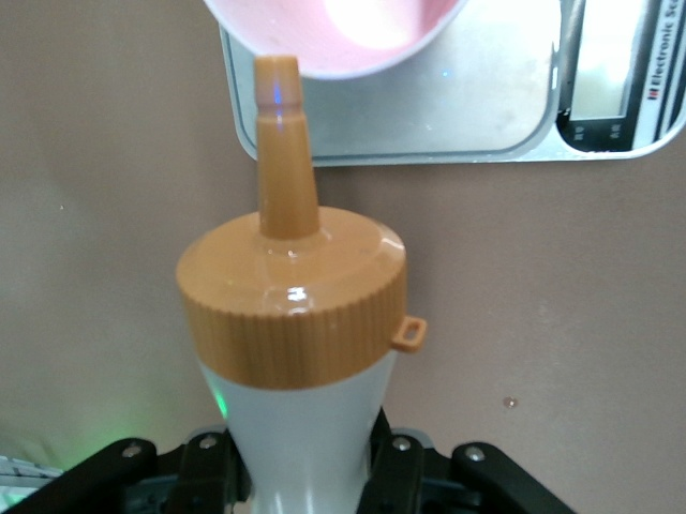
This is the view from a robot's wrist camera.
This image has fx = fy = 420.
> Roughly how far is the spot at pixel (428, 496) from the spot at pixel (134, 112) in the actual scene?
Straight-line distance, the spot at pixel (428, 496) to the spot at pixel (134, 112): 261 mm.
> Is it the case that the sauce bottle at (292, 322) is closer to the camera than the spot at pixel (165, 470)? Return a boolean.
true
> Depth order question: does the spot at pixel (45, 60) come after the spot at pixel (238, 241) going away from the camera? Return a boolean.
true
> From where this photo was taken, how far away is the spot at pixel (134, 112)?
Measured from the camera, the spot at pixel (134, 112) is 254 mm away.
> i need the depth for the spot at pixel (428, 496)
The camera is separated from the spot at pixel (428, 496) by 105 mm.
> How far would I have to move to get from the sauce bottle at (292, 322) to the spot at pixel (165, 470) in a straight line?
A string stretched from the sauce bottle at (292, 322) to the spot at pixel (165, 470) would measure 70 mm.
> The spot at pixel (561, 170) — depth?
From where the picture was taken, the spot at pixel (561, 170) is about 208 mm away.
